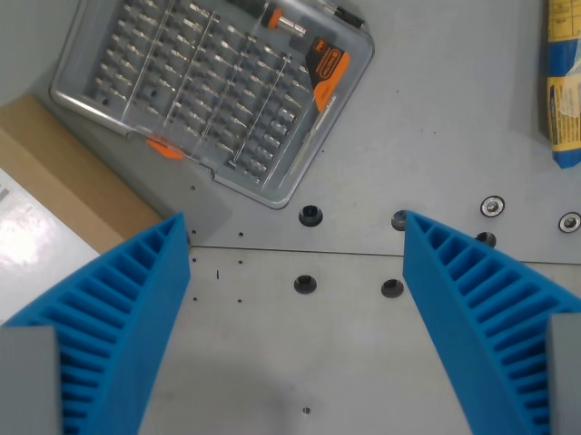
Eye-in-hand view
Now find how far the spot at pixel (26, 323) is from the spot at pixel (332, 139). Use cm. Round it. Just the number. 31
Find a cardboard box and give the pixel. (68, 186)
